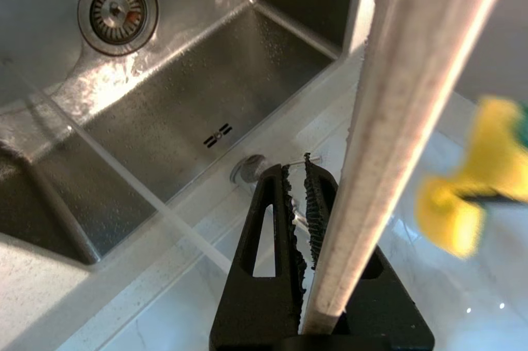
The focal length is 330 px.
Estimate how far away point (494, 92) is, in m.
0.609
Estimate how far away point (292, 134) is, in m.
0.587
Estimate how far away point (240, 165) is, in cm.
51.9
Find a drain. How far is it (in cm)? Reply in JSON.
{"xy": [117, 21], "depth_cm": 46.2}
